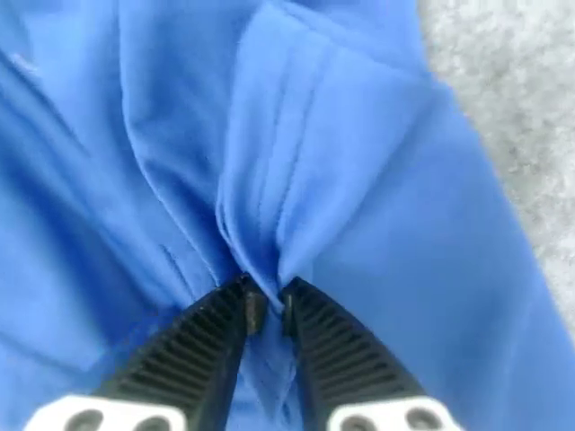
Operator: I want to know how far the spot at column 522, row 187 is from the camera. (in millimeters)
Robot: roughly 136 mm
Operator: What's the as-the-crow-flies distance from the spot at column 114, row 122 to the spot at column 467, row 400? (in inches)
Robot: roughly 5.9 in
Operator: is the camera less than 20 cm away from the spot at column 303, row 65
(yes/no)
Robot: yes
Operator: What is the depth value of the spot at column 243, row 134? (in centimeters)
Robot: roughly 12.0 cm
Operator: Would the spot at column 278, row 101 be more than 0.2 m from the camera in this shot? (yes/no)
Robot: no
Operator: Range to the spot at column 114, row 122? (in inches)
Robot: roughly 4.7 in
